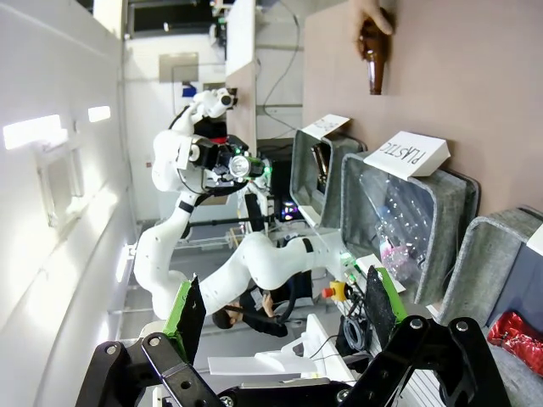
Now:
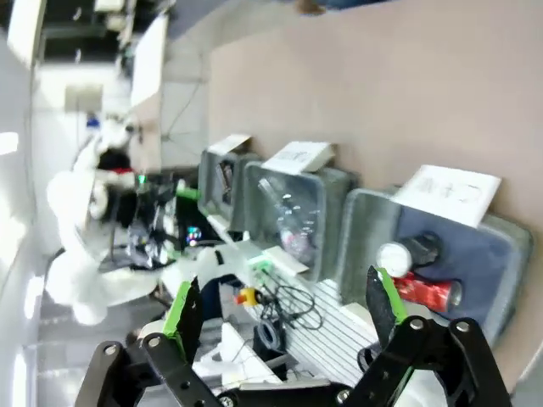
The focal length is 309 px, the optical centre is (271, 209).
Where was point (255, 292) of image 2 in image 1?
[346, 286]
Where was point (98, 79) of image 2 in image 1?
[193, 47]
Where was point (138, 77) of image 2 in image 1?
[231, 45]
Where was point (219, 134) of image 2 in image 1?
[314, 113]
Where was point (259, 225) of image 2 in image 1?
[354, 225]
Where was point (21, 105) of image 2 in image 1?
[113, 75]
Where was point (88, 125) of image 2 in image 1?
[184, 94]
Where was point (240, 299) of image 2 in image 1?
[328, 292]
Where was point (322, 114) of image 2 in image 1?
[437, 102]
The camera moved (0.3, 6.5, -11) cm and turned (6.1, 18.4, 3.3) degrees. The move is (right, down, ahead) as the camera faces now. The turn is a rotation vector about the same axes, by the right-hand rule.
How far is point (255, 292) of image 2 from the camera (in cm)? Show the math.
Match in image 1: (346, 286)
Lens distortion: small
With the camera's turn undone = (346, 286) rotated by (-6.1, -18.4, -3.3) degrees = (251, 318)
Shift in y = 318 - 292 = 26 px
Pixels from centre = 318 - 209 = 109 px
Depth = (focal length * move down - pixels from centre * move ahead) / shift = (309 * 6.5 - 109 * (-11)) / 26 = (2008.5 - (-1199)) / 26 = 3207.5 / 26 = 123.4 cm
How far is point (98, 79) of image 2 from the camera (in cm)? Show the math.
Match in image 1: (193, 47)
Lens distortion: too large to triangulate
Depth by eye ~ 493.3 cm
